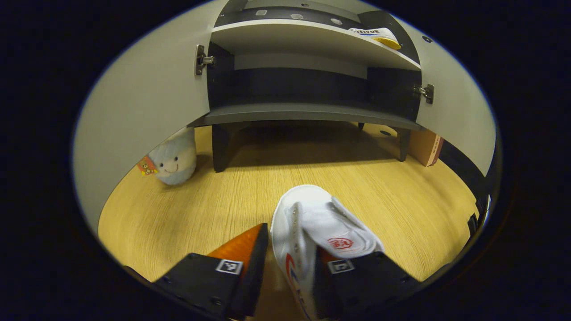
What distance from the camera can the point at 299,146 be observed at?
418mm

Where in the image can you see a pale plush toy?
[174,158]

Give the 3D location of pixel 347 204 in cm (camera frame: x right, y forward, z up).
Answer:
(11.6, 23.9, -8.8)

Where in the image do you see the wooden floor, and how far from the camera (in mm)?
[223, 196], 251 mm

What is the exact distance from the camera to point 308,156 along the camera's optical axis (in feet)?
1.22

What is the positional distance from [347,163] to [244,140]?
319 millimetres

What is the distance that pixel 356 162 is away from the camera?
35.2 centimetres

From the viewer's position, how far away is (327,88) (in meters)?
0.54

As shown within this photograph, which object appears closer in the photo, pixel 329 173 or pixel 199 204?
pixel 199 204

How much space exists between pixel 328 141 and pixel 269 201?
31.2 cm

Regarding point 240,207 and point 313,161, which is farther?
point 313,161

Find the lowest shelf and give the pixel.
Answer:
[303,113]

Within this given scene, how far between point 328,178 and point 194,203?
28.6 centimetres

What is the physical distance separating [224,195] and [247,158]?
138 mm

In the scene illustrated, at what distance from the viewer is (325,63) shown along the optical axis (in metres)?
0.45

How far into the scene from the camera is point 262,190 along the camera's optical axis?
0.27 metres

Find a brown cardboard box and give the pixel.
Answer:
(426,147)

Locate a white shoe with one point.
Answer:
(312, 222)

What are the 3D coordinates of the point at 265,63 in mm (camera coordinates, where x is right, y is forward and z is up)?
(-79, 438, 448)

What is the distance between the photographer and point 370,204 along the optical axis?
0.23 meters

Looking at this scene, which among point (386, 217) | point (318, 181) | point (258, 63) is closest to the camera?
point (386, 217)

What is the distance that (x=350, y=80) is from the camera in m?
0.50
